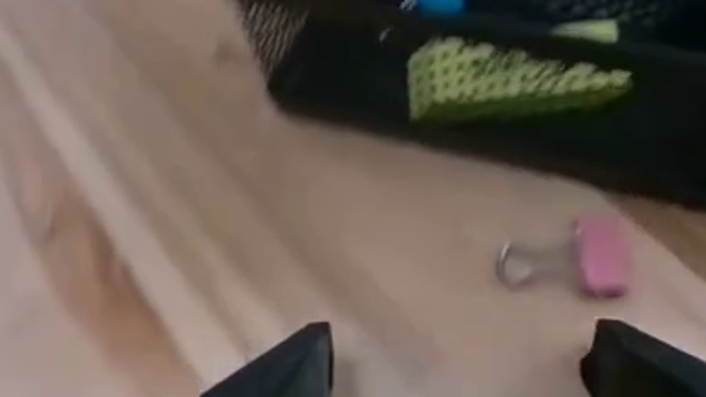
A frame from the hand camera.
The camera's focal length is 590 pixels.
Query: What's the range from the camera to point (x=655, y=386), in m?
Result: I'd estimate 0.077 m.
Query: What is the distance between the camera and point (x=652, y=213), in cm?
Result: Roughly 12.3 cm from the viewpoint.
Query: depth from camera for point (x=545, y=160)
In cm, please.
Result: 13.0 cm from the camera.
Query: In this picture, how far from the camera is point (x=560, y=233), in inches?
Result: Looks like 4.9 in.
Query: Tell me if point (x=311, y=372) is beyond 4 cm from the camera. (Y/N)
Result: Y
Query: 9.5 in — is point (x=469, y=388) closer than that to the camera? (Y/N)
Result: Y
